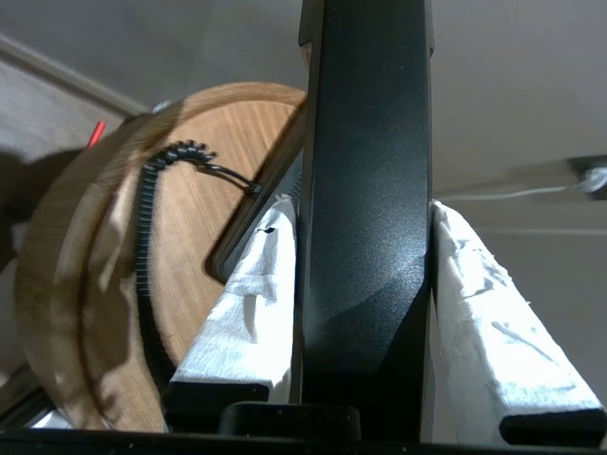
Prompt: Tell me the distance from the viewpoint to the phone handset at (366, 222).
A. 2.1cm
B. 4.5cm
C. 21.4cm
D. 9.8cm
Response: D

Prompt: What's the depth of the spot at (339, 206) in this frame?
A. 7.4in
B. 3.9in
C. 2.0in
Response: B

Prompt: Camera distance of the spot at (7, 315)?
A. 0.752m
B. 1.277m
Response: A

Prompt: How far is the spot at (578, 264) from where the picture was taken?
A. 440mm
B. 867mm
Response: B

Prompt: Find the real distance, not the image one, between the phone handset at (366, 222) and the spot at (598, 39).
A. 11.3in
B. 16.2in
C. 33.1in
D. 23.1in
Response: B

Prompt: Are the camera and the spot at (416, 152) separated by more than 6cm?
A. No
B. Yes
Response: B

